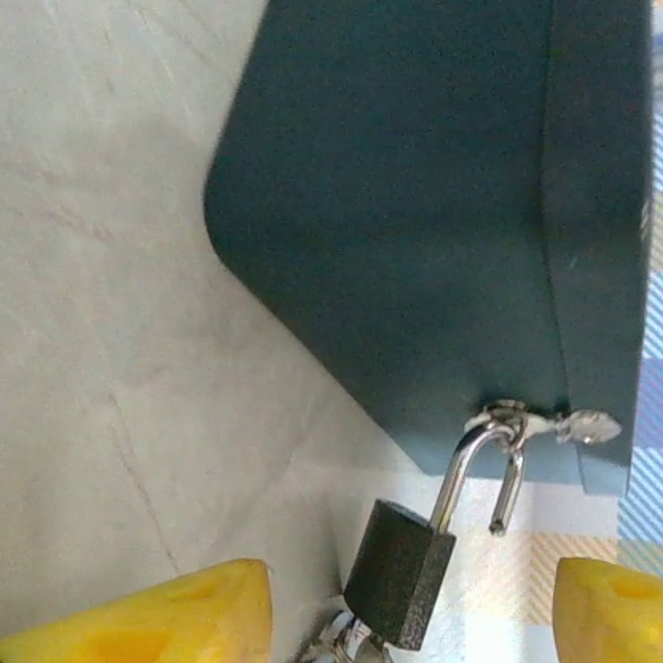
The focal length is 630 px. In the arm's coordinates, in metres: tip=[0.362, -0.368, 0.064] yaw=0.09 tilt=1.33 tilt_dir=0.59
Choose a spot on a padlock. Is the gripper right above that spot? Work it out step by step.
Padlock: pixel (411, 576)
Spot straight below the gripper: (174, 572)
Gap right in the image ~ 0.054 m
Gap up in the image ~ -0.014 m
Image right, in the arm's axes = (cos(yaw), sin(yaw)) = (cos(0.09), sin(0.09)) = (0.996, 0.090)
Image up, in the arm's axes = (-sin(yaw), cos(yaw)) = (-0.090, 0.996)
Move = gap right * image right + gap up * image up = 0.054 * (0.996, 0.090) + (-0.014) * (-0.090, 0.996) = (0.055, -0.009) m
New position = tip + move = (0.362, -0.368) + (0.055, -0.009) = (0.417, -0.377) m
Distance to move = sqrt(0.055**2 + (-0.009)**2) = 0.056 m
Lined up (within 0.02 m)? 0.056 >= 0.02, so no
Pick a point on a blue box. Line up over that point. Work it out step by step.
Blue box: pixel (415, 212)
Spot straight below the gripper: (174, 572)
Gap right in the image ~ 0.002 m
Gap up in the image ~ 0.058 m
Image right, in the arm's axes = (cos(yaw), sin(yaw)) = (cos(0.09), sin(0.09)) = (0.996, 0.090)
Image up, in the arm's axes = (-sin(yaw), cos(yaw)) = (-0.090, 0.996)
Move = gap right * image right + gap up * image up = 0.002 * (0.996, 0.090) + 0.058 * (-0.090, 0.996) = (-0.003, 0.058) m
New position = tip + move = (0.362, -0.368) + (-0.003, 0.058) = (0.359, -0.310) m
Distance to move = sqrt((-0.003)**2 + 0.058**2) = 0.058 m
Lined up already (within 0.02 m)? 0.058 >= 0.02, so no
